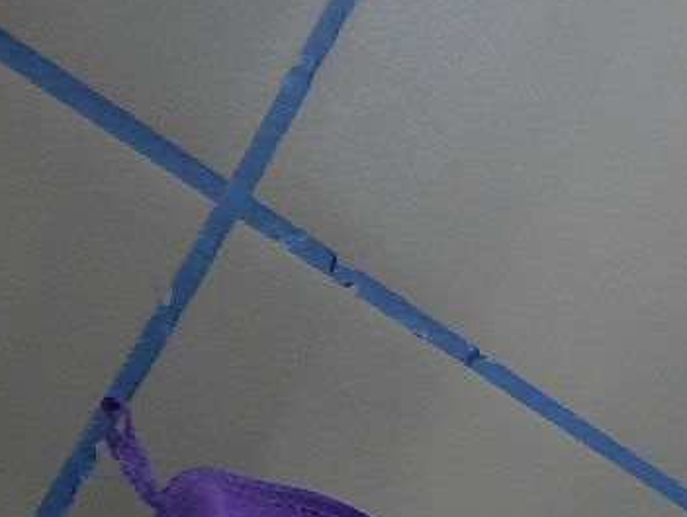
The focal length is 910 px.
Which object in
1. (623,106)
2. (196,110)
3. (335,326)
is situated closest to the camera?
(196,110)

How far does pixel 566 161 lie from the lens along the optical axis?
421mm

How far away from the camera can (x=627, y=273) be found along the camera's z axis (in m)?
0.44

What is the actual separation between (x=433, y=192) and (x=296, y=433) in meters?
0.12

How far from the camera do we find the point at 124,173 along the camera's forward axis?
33.6 cm

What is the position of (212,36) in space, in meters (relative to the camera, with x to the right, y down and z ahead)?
(-0.048, -0.082, 0.350)

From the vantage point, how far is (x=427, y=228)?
1.278 feet

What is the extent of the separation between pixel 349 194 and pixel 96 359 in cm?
11.8

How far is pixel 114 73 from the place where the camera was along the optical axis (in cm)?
33.4

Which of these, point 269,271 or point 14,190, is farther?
point 269,271

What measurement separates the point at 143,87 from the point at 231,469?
146mm

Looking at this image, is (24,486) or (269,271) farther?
(269,271)

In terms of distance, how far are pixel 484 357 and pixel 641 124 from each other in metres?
0.14

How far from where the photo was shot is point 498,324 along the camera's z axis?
40.5cm

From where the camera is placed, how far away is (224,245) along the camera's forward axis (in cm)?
35.1

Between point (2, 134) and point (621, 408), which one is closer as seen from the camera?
point (2, 134)

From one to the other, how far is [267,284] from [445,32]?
0.13 m

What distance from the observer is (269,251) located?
35.9 centimetres

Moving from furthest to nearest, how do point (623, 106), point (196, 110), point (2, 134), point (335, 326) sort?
point (623, 106) > point (335, 326) > point (196, 110) > point (2, 134)

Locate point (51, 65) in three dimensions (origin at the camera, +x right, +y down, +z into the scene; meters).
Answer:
(-0.100, -0.066, 0.325)

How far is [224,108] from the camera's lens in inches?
13.83

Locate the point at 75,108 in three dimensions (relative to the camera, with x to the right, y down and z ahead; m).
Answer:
(-0.093, -0.052, 0.329)

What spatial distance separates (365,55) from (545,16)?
0.09 meters
